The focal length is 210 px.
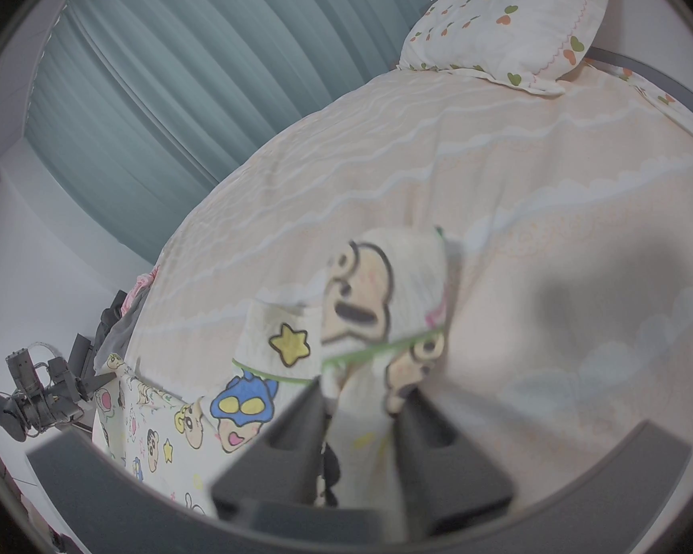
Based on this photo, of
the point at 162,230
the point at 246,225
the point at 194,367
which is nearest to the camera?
the point at 194,367

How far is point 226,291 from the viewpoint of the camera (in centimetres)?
19.7

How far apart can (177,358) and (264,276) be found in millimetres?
152

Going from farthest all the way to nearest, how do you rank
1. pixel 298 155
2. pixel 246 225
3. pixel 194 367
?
pixel 298 155
pixel 246 225
pixel 194 367

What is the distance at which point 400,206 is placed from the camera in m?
0.12

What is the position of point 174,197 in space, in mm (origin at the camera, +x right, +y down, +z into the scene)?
(-1384, -613, 1300)

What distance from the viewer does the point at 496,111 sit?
0.423 feet

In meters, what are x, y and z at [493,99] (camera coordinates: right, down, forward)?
(0.158, -0.189, 0.145)

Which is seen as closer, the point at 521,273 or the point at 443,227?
the point at 521,273

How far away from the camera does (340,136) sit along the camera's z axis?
295 millimetres

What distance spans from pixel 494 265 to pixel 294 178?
0.29m

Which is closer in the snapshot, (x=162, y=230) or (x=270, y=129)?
(x=270, y=129)

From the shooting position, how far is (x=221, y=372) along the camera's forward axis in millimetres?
133

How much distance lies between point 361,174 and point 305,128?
581 millimetres

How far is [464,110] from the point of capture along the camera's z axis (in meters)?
0.16

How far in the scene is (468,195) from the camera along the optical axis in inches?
3.78

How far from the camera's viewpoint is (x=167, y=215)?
1417 millimetres

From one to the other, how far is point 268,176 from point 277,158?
0.12m

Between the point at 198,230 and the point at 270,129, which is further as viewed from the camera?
the point at 270,129

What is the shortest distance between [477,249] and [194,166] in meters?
1.71

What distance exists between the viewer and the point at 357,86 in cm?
86.3

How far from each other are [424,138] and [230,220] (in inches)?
13.53

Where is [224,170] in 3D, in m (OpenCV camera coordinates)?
(-0.847, -0.726, 1.204)
